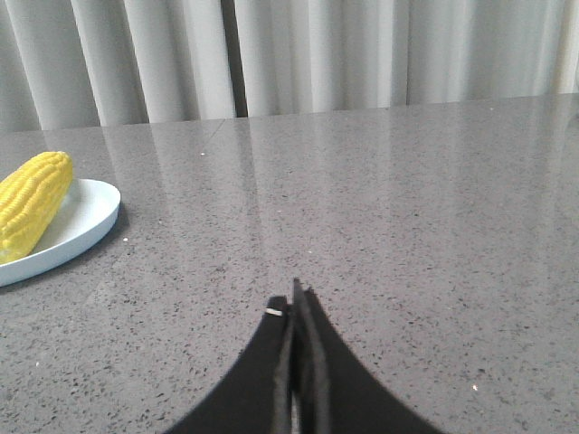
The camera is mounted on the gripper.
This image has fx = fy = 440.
Which one's further back, the spot at [360, 61] or the spot at [467, 213]? the spot at [360, 61]
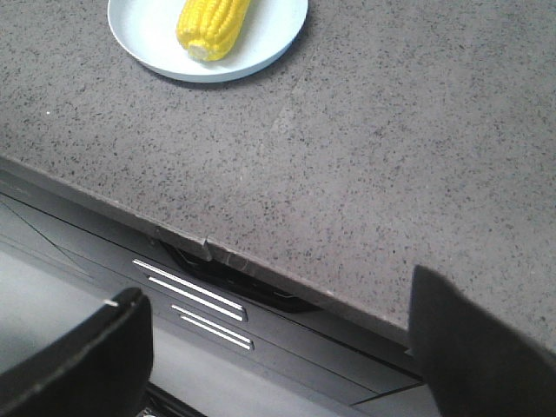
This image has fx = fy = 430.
Which one's further back, the spot at [164, 369] or the spot at [264, 95]? the spot at [164, 369]
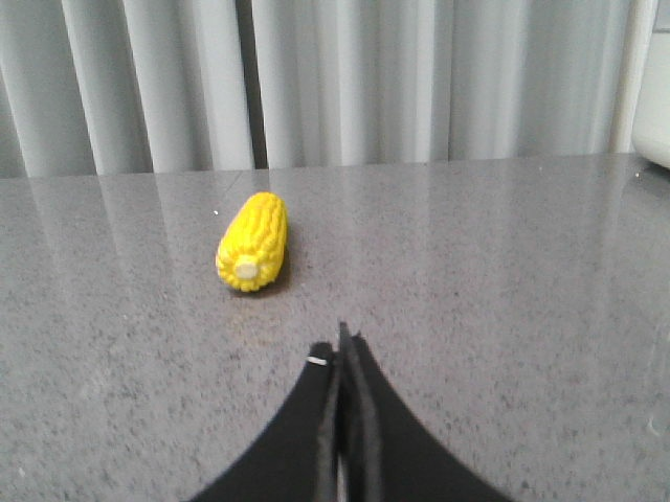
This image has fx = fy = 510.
Which one's further back, the spot at [531, 331] or the spot at [272, 33]? the spot at [272, 33]
